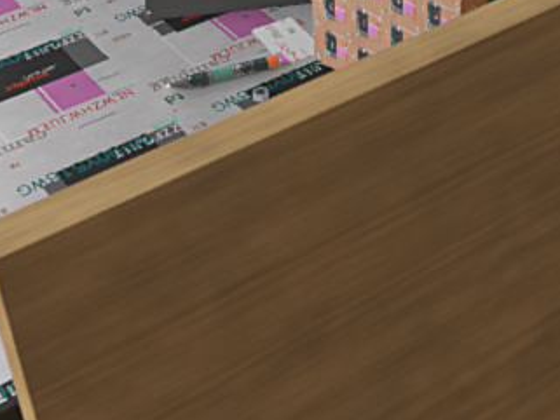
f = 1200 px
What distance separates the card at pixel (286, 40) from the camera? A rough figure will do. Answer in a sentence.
The depth is 1.4 m.
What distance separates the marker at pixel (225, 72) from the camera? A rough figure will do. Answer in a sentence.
The depth is 1.4 m.
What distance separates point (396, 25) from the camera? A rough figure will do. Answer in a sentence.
The depth is 1.2 m.
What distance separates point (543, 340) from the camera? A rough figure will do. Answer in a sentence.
The depth is 0.7 m.
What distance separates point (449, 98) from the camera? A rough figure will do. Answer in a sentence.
The depth is 0.5 m.
